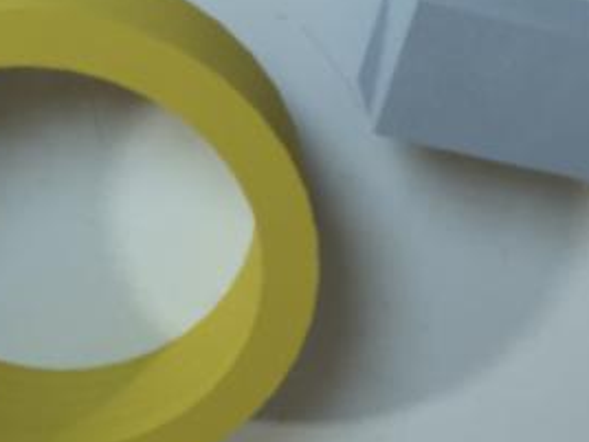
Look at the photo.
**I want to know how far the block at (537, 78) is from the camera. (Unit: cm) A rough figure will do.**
Estimated at 19 cm.

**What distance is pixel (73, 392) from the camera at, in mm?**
Its depth is about 233 mm.

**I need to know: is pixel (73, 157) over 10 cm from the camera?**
Yes.

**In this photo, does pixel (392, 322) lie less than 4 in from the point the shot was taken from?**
No.

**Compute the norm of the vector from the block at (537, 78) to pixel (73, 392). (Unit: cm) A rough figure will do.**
approx 11 cm

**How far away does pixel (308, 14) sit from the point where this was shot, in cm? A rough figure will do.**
I'd estimate 21 cm.

